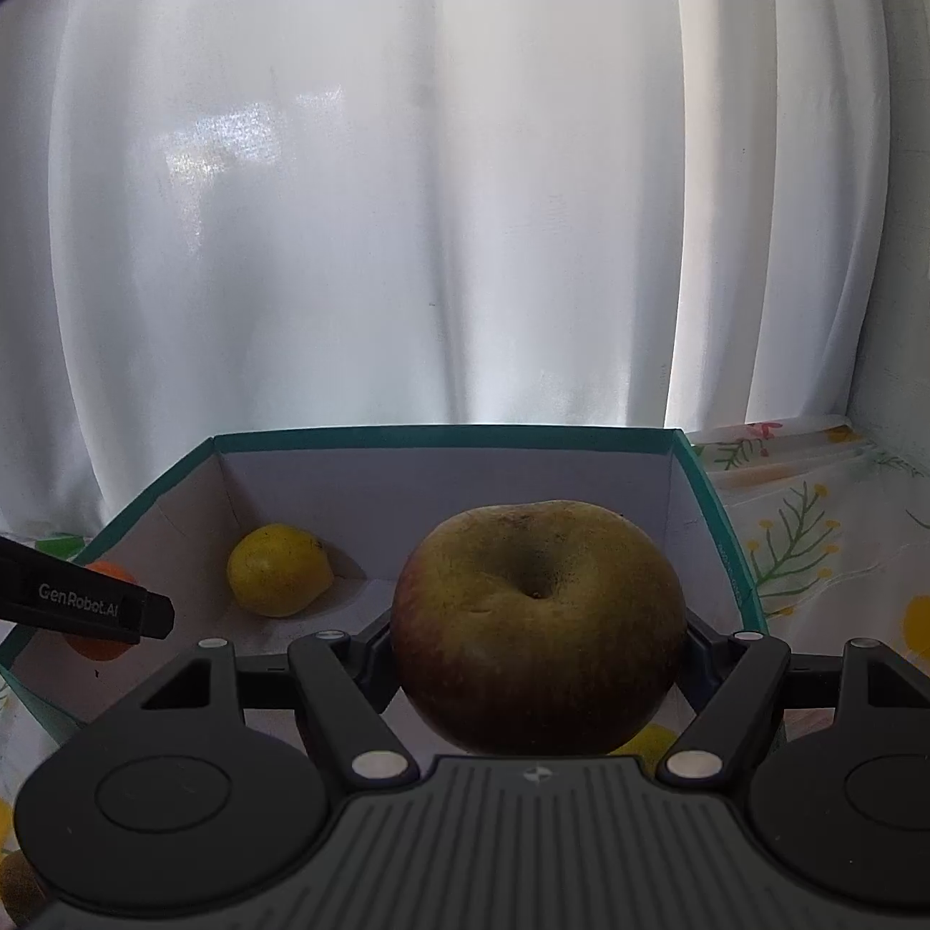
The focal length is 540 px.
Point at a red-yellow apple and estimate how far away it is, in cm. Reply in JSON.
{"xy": [539, 621], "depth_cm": 9.5}
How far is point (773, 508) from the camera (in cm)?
37.7
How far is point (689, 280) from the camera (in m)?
0.389
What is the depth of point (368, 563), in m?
0.325
